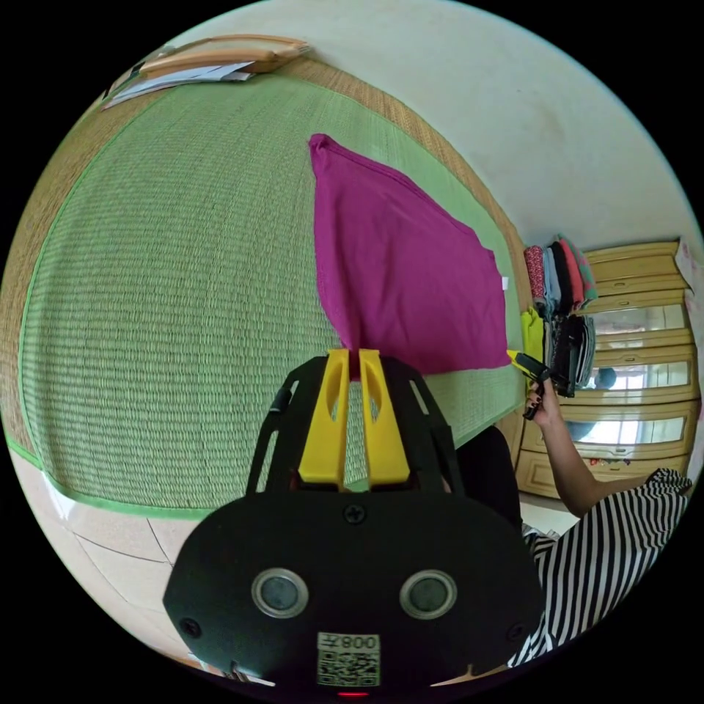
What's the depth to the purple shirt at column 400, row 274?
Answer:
27.0 centimeters
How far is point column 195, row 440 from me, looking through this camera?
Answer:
14.1 centimeters
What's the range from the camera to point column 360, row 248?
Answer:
23.8 centimeters
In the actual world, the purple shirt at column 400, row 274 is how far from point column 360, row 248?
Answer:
6.8 centimeters
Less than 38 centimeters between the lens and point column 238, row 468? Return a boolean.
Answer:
true
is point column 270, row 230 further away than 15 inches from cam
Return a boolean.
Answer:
false
